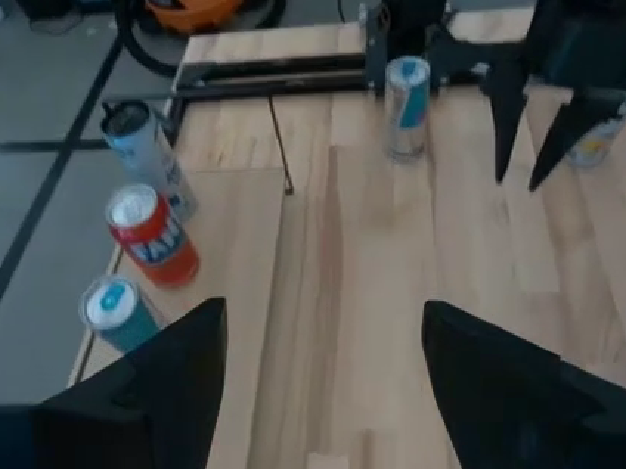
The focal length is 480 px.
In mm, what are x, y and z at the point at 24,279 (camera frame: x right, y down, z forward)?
(-1063, 166, 1705)

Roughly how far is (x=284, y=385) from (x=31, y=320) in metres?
1.443

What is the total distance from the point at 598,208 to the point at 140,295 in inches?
21.16

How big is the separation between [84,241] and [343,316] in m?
1.523

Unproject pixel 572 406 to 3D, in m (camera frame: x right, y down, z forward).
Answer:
(0.034, 0.022, 0.063)

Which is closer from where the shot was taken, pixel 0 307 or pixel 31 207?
pixel 0 307

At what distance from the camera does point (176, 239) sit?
19.60 inches

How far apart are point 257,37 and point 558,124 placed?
2.142 feet

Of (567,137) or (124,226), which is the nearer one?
(567,137)

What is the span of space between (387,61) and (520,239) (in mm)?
341

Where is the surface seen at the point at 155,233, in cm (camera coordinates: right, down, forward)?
(-15.7, -0.1, 46.9)

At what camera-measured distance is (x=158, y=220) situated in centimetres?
46.7

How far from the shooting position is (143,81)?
2.294 m

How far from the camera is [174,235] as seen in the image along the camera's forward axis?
49.4 cm

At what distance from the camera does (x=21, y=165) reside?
2.065m

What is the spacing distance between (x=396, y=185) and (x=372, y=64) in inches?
8.97

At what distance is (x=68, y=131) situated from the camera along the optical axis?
84.93 inches

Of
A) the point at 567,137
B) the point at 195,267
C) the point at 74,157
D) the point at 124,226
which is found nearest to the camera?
the point at 567,137

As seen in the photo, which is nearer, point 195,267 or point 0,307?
point 195,267

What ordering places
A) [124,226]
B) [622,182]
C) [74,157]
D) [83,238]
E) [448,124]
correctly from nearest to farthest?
[124,226], [622,182], [448,124], [83,238], [74,157]

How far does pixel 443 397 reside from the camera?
3.81 inches

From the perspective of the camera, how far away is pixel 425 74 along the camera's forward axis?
57.1 centimetres

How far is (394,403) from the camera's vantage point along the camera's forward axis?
49.1cm
